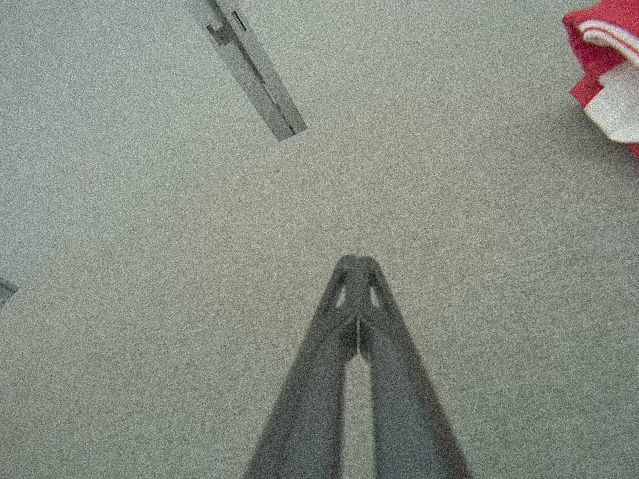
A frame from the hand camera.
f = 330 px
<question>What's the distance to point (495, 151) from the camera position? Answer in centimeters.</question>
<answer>approximately 20.9 centimeters</answer>
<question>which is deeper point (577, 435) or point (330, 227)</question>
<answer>point (330, 227)</answer>
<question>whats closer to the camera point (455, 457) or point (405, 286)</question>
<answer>point (455, 457)</answer>
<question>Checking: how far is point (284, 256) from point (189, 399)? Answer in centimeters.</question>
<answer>approximately 10.9 centimeters</answer>
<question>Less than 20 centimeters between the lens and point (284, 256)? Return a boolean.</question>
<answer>false</answer>
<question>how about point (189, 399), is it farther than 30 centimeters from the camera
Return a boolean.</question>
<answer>false</answer>
